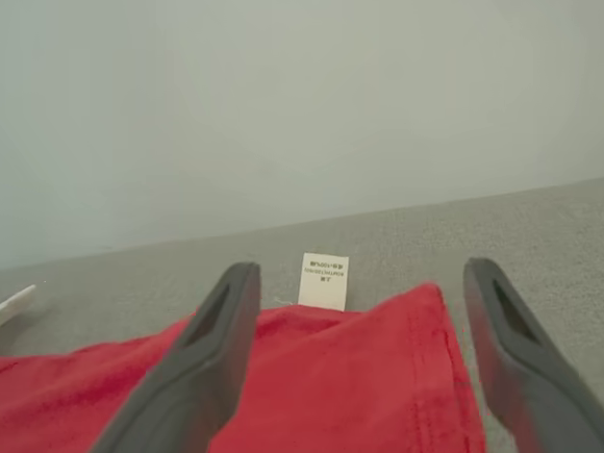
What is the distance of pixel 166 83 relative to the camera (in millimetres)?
563

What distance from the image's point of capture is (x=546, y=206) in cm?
35.9

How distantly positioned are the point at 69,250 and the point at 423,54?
47.5cm

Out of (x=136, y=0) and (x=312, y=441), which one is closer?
(x=312, y=441)

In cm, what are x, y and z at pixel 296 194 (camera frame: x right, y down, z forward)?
(-0.4, -3.7, 59.1)

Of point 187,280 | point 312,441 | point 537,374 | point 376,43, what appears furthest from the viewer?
point 376,43

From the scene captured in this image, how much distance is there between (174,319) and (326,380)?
4.94 inches

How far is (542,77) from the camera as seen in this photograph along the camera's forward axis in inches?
19.58

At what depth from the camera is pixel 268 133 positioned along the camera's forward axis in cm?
56.8

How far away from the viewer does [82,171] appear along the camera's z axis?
0.619 metres

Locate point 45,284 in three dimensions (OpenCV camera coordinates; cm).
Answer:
(-19.4, 4.5, 41.8)

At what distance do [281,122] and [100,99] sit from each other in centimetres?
19.1

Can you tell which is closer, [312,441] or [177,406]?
[177,406]

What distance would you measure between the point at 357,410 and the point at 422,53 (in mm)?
399

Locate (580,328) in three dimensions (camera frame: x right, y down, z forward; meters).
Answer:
(0.138, 0.050, 0.232)

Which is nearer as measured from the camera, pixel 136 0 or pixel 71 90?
pixel 136 0

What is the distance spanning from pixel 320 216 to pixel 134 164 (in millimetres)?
213

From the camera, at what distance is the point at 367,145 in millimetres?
555

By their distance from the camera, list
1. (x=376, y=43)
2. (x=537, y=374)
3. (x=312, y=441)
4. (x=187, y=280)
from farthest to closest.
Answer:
(x=376, y=43)
(x=187, y=280)
(x=312, y=441)
(x=537, y=374)

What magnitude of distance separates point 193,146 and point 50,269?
7.80 inches

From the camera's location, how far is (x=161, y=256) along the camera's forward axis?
0.425 meters

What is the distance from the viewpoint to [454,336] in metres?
0.239

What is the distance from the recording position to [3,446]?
9.60 inches
